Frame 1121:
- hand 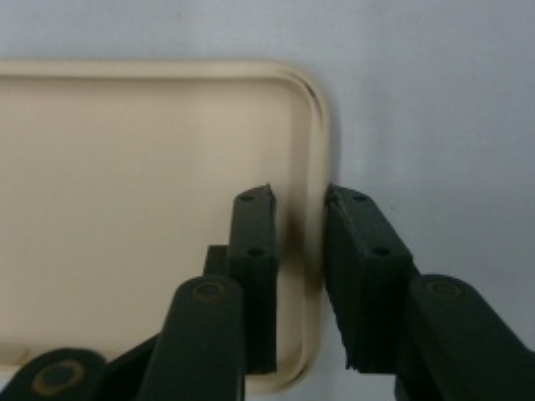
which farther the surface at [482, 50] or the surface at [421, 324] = the surface at [482, 50]
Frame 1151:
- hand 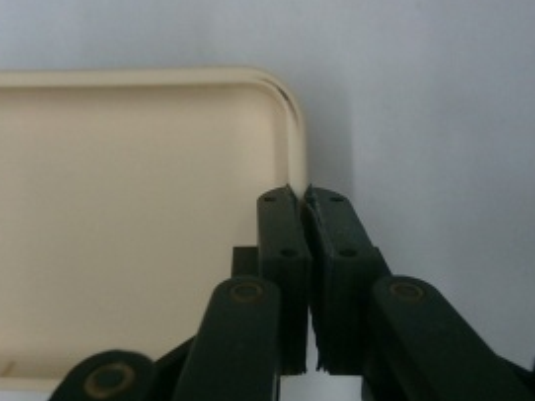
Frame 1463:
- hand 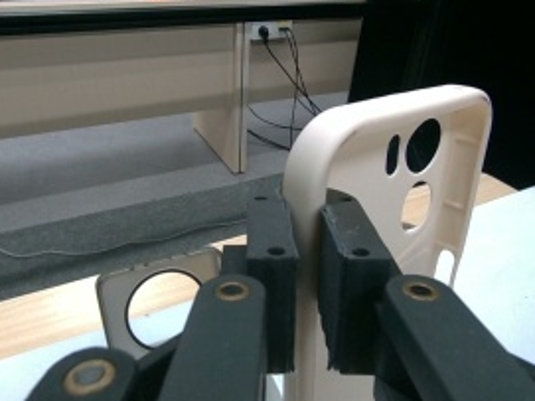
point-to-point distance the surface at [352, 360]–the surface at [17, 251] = 1664 mm
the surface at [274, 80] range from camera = 1773 mm
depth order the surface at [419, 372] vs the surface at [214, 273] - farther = the surface at [214, 273]
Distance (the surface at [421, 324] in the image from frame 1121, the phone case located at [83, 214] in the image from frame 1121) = 94 mm
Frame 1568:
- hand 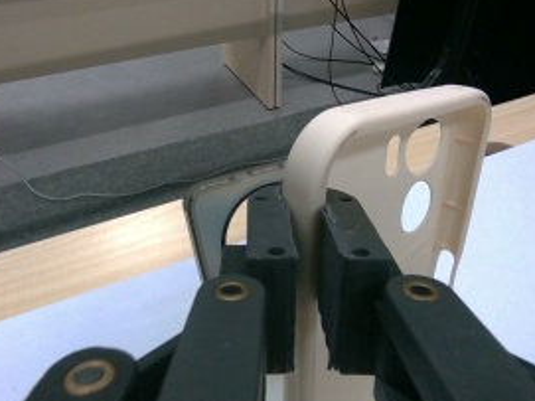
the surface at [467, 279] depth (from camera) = 332 mm
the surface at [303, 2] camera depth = 1597 mm
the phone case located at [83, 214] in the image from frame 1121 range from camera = 119 mm
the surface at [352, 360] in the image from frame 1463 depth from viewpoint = 83 mm
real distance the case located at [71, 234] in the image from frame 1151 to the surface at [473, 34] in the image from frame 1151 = 139 mm
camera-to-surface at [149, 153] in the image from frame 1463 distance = 2103 mm
